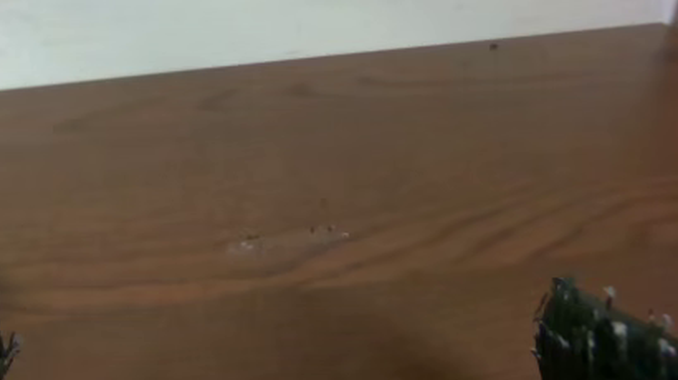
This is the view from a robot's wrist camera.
### the camera and the spot at <308, 147> less than 30 cm apart?
Options: Yes | No
No

### What's the range from the camera to the spot at <200, 55>?
Options: 37.7 cm | 57.0 cm | 86.1 cm | 130.1 cm
57.0 cm

### Checking: how far is the spot at <558, 47> from my camera right now?
Options: 284.6 cm | 132.4 cm | 61.6 cm | 28.7 cm
61.6 cm

### Not the pixel distance, the real one: how far is the spot at <529, 32> from the spot at <439, 318>?
Options: 45.6 cm | 86.2 cm
45.6 cm

### Tell me how far into the scene the spot at <529, 32> sits, measured from the camera.
Options: 64.9 cm | 91.7 cm
64.9 cm

### Please report how much more distance separates the camera from the spot at <576, 114> than from the spot at <439, 318>.
Options: 18.4 cm | 8.4 cm
18.4 cm

### For this image, is the spot at <490, 90> less than 22 cm away from the camera?
Options: No | Yes
No

### Find the distance between the spot at <558, 47> and the spot at <308, 147>.
Options: 66.4 cm | 33.7 cm | 131.1 cm
33.7 cm

